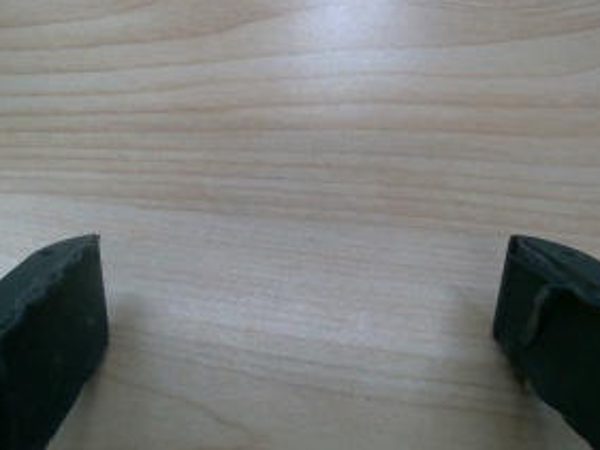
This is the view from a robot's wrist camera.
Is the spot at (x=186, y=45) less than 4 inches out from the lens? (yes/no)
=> no
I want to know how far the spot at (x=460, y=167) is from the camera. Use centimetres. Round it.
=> about 13 centimetres
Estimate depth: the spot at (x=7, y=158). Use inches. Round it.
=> about 5 inches
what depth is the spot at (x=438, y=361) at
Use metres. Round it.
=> about 0.10 metres
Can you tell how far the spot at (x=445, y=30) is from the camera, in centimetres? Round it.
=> about 15 centimetres
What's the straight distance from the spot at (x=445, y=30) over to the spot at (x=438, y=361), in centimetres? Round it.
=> about 11 centimetres
